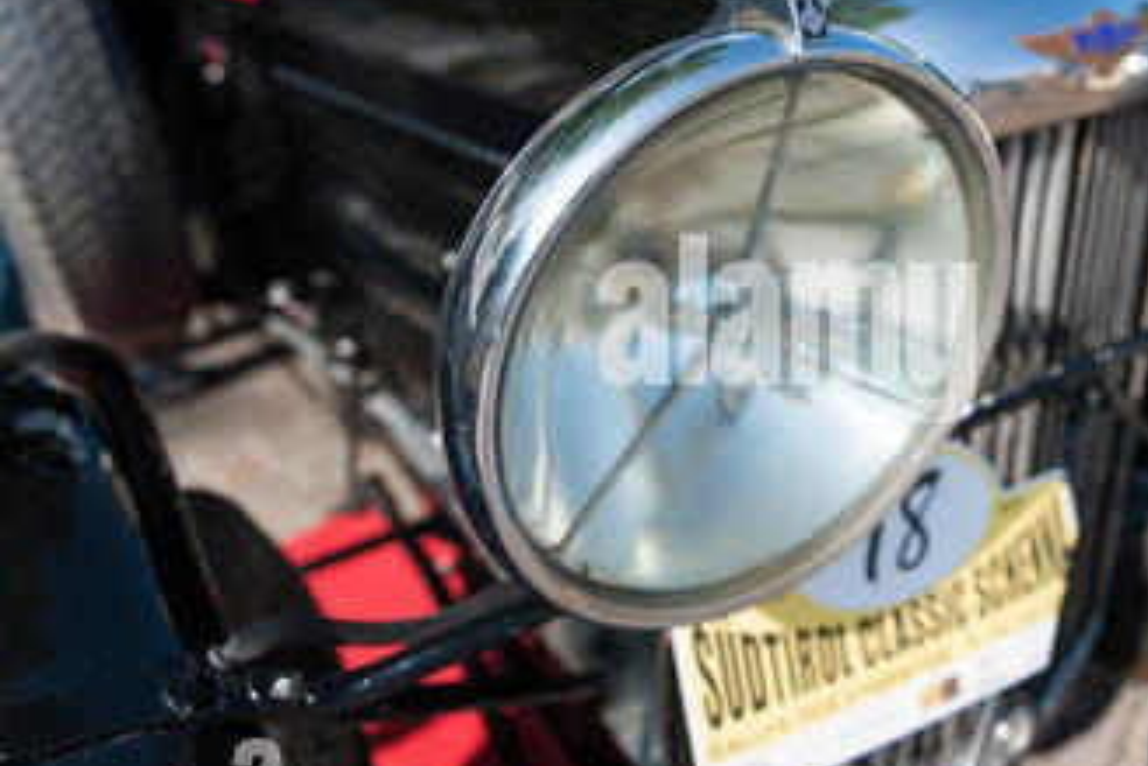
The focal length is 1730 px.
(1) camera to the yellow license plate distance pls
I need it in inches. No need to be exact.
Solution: I'd estimate 39 in.
